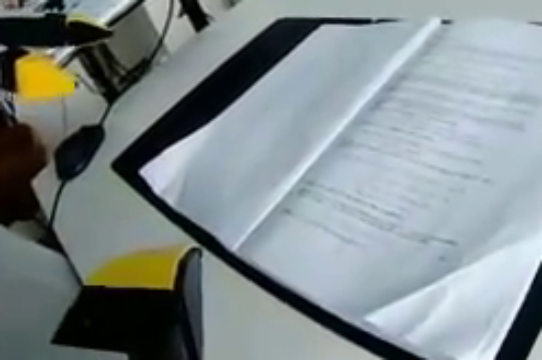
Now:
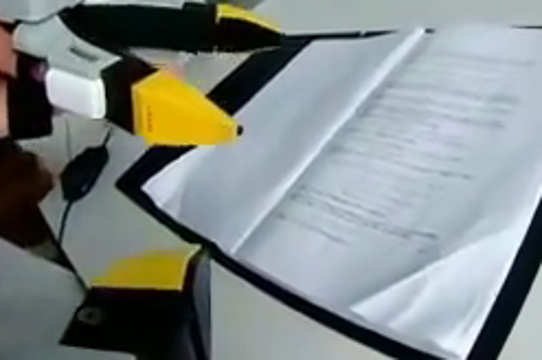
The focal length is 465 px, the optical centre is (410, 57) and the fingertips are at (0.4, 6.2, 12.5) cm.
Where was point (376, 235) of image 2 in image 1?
[391, 239]
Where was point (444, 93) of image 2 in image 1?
[462, 89]
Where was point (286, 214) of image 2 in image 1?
[293, 210]
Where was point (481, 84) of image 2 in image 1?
[501, 82]
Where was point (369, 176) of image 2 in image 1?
[383, 174]
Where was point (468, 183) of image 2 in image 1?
[489, 187]
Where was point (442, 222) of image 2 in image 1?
[462, 228]
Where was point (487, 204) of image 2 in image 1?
[510, 211]
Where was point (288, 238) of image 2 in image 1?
[296, 236]
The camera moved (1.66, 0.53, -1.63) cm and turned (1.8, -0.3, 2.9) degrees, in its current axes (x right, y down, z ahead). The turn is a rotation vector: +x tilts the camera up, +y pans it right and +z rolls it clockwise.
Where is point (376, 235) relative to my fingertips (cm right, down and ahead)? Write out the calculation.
Same point in image 1: (391, 239)
Lens distortion: small
With the camera's turn undone = (391, 239) rotated by (-1.8, 0.3, -2.9) degrees = (403, 257)
Disparity in x = 403 - 376 = 27 px
Pixels from centre = 403 - 410 = -7 px
Depth = (focal length * move right - pixels from centre * move ahead) / disparity = (465 * 1.66 - (-7) * (-1.63)) / 27 = (771.9 - 11.41) / 27 = 760.49 / 27 = 28.2 cm
Right of the camera ≈ -2.2 cm
Down from the camera ≈ 11.4 cm
From the fingertips = (right, down, depth) - fingertips = (-2.2, 11.4, 28.2) - (0.4, 6.2, 12.5) = (-2.6, 5.2, 15.7) cm
Between the fingers? no
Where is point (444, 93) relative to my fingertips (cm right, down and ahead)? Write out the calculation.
Same point in image 1: (462, 89)
Lens distortion: small
With the camera's turn undone = (462, 89) rotated by (-1.8, 0.3, -2.9) degrees = (467, 101)
Disparity in x = 467 - 444 = 23 px
Pixels from centre = 467 - 410 = 57 px
Depth = (focal length * move right - pixels from centre * move ahead) / disparity = (465 * 1.66 - 57 * (-1.63)) / 23 = (771.9 - (-92.91)) / 23 = 864.81 / 23 = 37.6 cm
Right of the camera = (x - centre x) * depth / focal length = (444 - 410) * 37.6 / 465 = 2.7 cm
Down from the camera = (y - centre y) * depth / focal length = (93 - 57) * 37.6 / 465 = 2.9 cm
From the fingertips = (right, down, depth) - fingertips = (2.7, 2.9, 37.6) - (0.4, 6.2, 12.5) = (2.3, -3.3, 25.1) cm
Between the fingers? no
